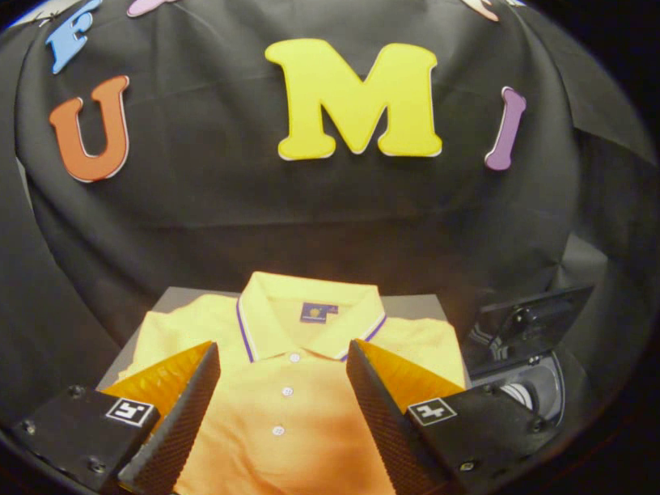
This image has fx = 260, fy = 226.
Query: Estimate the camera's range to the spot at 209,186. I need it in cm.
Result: 52.3 centimeters.
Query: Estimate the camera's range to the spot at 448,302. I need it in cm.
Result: 89.0 centimeters.
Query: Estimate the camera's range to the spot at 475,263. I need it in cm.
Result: 79.2 centimeters.
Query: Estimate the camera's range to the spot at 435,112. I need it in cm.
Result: 46.9 centimeters.
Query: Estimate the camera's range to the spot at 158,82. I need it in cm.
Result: 35.4 centimeters.
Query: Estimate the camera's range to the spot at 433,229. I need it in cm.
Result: 67.8 centimeters.
